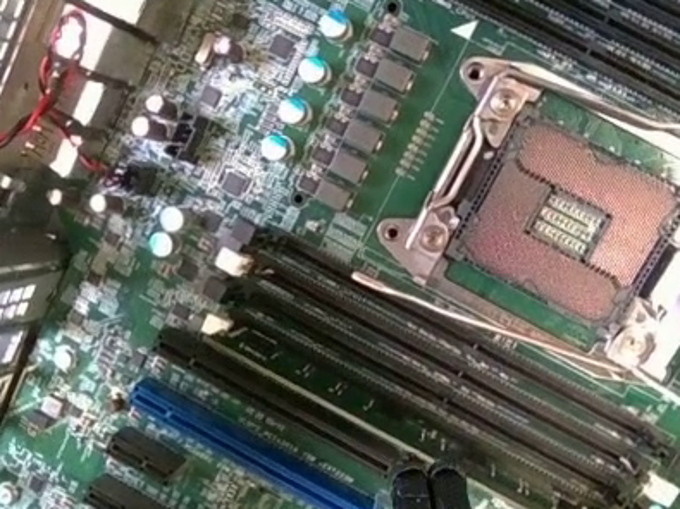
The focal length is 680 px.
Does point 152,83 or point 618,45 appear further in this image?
point 152,83

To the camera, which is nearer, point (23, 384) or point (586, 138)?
point (586, 138)

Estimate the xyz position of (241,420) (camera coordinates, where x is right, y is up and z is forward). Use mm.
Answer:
(-34, -58, 234)

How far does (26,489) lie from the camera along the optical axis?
0.823 ft

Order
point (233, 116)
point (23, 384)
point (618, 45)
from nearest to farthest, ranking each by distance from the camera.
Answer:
point (618, 45) → point (233, 116) → point (23, 384)

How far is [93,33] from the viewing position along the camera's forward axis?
20.3 centimetres

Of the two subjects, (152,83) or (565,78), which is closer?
(565,78)

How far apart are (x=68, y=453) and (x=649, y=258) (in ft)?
0.692

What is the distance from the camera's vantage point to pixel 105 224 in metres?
0.237

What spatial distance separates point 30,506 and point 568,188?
0.729 feet

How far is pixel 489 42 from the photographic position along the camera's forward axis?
20.9 cm

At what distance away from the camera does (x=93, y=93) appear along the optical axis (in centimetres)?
21.8

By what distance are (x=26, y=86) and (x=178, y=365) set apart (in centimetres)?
9.7

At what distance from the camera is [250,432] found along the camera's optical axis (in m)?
0.234

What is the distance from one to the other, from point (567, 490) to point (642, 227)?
0.287 feet

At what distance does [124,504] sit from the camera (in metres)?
0.234

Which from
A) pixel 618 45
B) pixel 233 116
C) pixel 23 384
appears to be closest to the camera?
pixel 618 45

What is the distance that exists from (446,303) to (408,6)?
3.69 inches

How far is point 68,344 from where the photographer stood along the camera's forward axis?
0.244 metres

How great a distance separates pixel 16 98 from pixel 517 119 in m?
0.149

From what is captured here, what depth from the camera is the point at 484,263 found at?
0.211m

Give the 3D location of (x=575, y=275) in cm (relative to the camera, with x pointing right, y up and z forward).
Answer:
(7.4, -0.7, 20.7)

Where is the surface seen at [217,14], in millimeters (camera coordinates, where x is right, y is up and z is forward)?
(-39, 77, 225)
